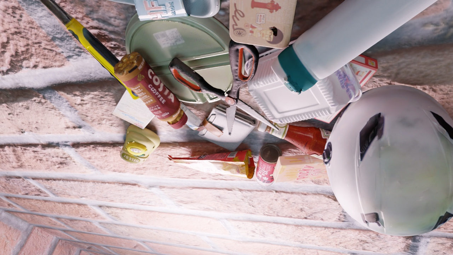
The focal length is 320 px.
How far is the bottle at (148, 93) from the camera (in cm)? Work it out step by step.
Opposite edges: (121, 58), (185, 124)
Real span ≈ 17.7 cm
Apparent span = √((185 − 121)² + (124 − 58)²) = 92 px
Distance = focal length × real span ÷ apparent span = 320 × 17.7 ÷ 92 = 61.6 cm
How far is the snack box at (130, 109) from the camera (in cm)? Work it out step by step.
Opposite edges: (118, 101), (150, 121)
Real span ≈ 8.6 cm
Apparent span = √((150 − 118)² + (121 − 101)²) = 38 px
Distance = focal length × real span ÷ apparent span = 320 × 8.6 ÷ 38 = 72.4 cm
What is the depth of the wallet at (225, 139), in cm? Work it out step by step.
Opposite edges: (207, 117), (247, 136)
Real span ≈ 10.1 cm
Apparent span = √((247 − 207)² + (136 − 117)²) = 44 px
Distance = focal length × real span ÷ apparent span = 320 × 10.1 ÷ 44 = 73.5 cm
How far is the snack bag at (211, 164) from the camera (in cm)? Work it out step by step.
Opposite edges: (168, 155), (255, 167)
Real span ≈ 22.7 cm
Apparent span = √((255 − 168)² + (167 − 155)²) = 88 px
Distance = focal length × real span ÷ apparent span = 320 × 22.7 ÷ 88 = 82.5 cm
